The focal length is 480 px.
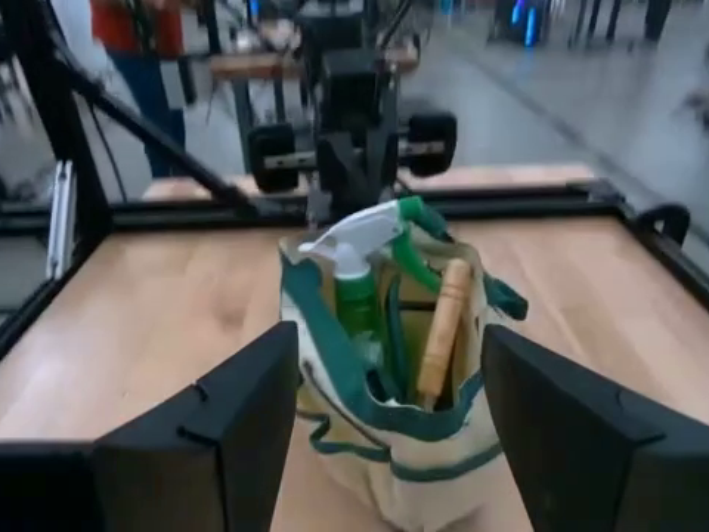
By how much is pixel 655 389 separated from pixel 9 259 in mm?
2576

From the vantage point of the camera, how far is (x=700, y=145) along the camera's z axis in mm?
3172

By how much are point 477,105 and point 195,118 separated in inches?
110.62

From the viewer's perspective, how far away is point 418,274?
0.34 meters

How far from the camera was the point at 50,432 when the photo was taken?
38.7 cm

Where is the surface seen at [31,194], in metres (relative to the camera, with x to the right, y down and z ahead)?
(-1.630, -0.362, 2.385)

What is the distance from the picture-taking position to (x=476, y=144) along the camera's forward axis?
330.1cm

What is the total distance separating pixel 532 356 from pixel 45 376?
487mm

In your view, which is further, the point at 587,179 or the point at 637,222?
the point at 587,179

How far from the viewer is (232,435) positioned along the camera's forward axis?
0.207ft

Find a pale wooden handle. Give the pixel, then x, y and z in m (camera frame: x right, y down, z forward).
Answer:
(445,333), at (0.060, 0.044, 0.317)

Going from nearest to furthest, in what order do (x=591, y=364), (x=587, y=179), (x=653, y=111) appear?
(x=591, y=364), (x=587, y=179), (x=653, y=111)

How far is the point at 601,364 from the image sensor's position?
0.43 m

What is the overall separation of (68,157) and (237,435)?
66.4 cm

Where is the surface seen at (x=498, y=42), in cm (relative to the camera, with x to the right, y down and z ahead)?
(164.3, -255.2, 543.4)

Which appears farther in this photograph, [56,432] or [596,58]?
[596,58]

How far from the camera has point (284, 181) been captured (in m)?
0.45

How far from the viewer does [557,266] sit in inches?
22.29
